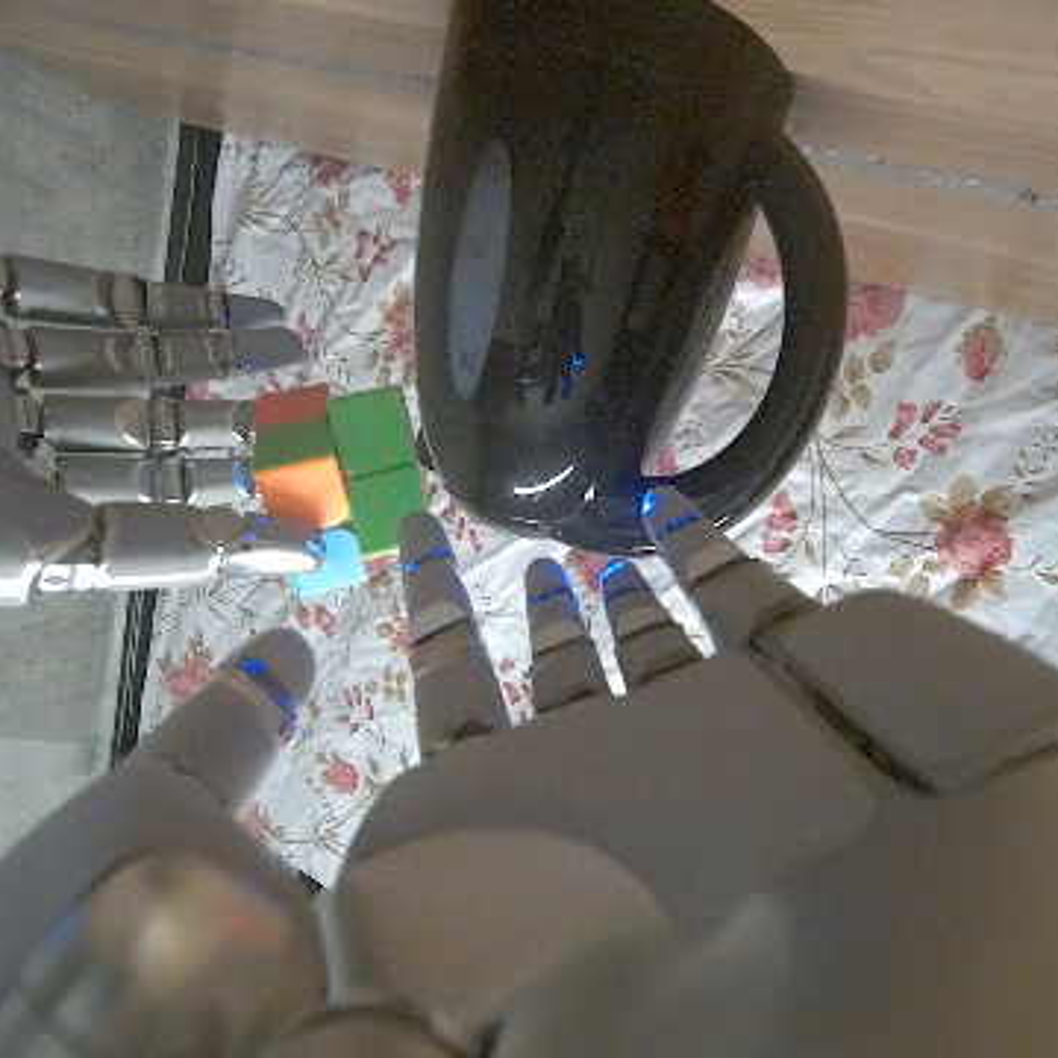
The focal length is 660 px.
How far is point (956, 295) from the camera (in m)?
0.525
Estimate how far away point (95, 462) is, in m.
0.224
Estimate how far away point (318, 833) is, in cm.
87.2
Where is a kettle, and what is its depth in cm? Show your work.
Position in the image: (592, 265)
Endpoints: (415, 277), (847, 277)
Size in the image = 847 - 415 = 432 px
True size ≈ 18.1 cm
Distance from the camera = focal length × true size / size in the image = 660 × 18.1 / 432 = 27.7 cm
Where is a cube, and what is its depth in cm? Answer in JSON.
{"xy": [336, 483], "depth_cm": 20.8}
